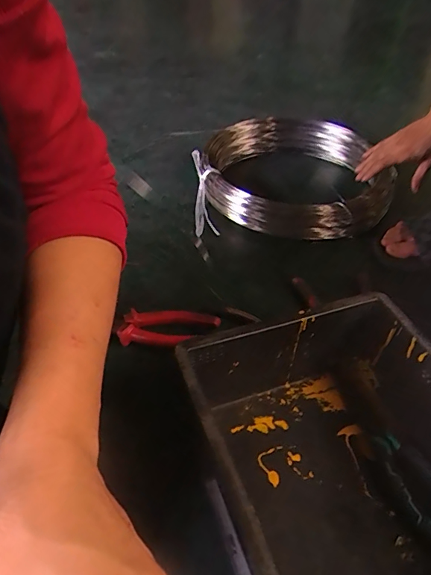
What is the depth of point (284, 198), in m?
0.813
